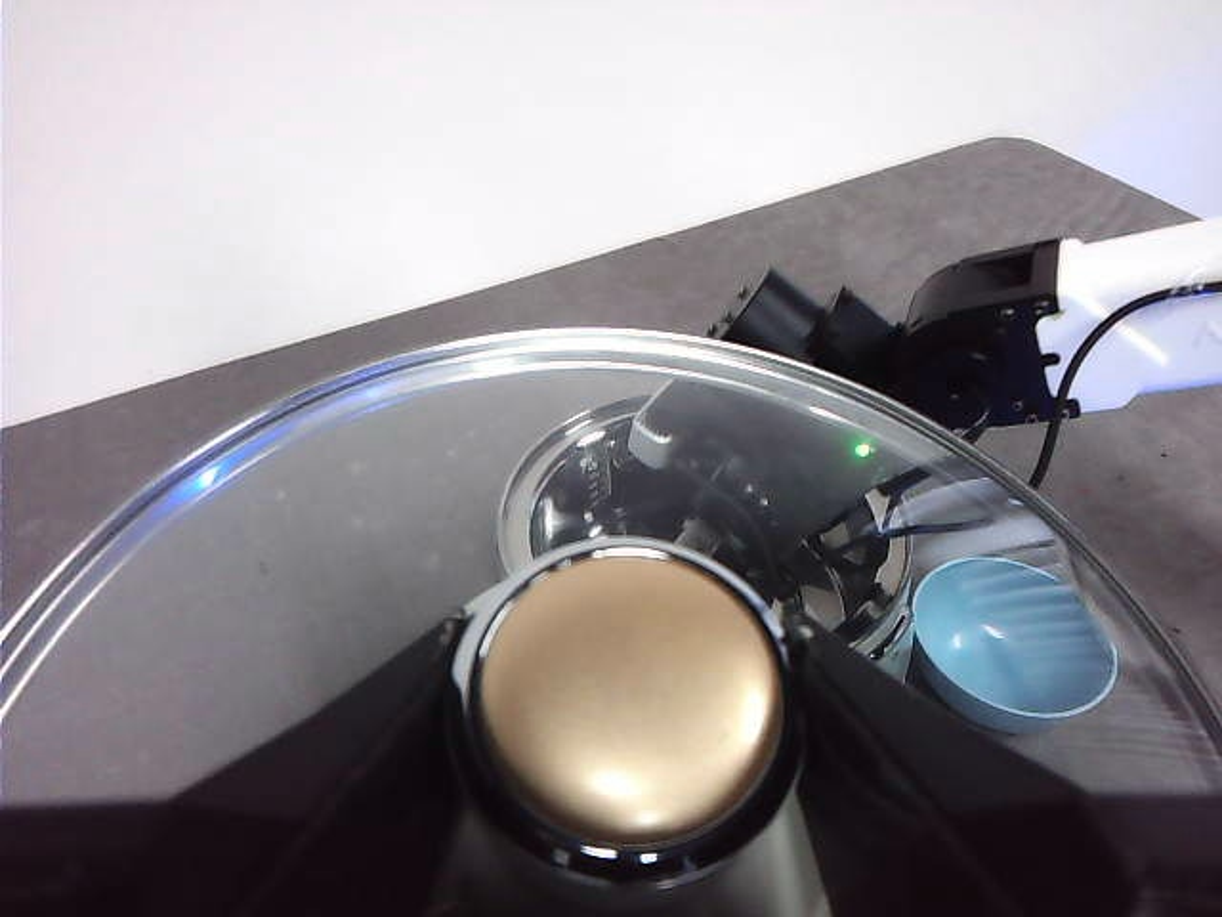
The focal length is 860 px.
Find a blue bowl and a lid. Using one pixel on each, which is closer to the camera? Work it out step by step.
Blue bowl: at (1012, 648), depth: about 55.4 cm
Lid: at (294, 583), depth: about 20.0 cm
Depths: 20.0 < 55.4
Closer to the camera: lid
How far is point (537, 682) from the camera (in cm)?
10.3
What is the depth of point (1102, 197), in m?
1.02
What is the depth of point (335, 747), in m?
0.09
